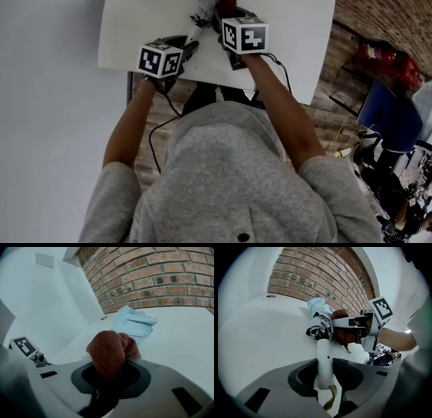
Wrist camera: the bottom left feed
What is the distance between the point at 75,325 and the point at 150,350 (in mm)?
500

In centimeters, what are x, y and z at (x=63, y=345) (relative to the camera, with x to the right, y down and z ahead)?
(-33.3, 10.2, 39.9)

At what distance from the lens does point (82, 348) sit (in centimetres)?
28.8

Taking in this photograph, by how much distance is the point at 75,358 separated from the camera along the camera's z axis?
0.811 feet

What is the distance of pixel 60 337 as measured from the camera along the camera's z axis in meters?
0.38

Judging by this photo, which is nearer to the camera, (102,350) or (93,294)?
(102,350)

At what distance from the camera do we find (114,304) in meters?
0.45

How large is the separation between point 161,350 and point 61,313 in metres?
0.58

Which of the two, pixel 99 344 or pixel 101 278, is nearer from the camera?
pixel 99 344

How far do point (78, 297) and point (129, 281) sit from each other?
417 mm

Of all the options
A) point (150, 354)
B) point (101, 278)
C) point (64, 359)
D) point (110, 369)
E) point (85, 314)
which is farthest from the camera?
point (85, 314)

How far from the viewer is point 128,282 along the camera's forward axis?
0.27 m

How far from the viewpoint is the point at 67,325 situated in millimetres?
408

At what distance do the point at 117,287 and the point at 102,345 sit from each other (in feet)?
1.41

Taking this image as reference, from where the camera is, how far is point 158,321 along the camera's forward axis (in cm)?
19.2

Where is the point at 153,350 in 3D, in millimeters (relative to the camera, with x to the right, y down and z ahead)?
(126, 51, 130)

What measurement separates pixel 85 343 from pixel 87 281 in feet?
1.86

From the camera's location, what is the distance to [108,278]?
31.7 centimetres

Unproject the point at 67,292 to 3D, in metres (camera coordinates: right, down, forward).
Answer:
(-0.328, -0.317, 0.361)

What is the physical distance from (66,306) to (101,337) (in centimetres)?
48.6

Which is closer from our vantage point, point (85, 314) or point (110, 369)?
point (110, 369)

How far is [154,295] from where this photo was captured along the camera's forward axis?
230 millimetres

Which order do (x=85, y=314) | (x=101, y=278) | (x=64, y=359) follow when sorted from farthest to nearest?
(x=85, y=314), (x=101, y=278), (x=64, y=359)
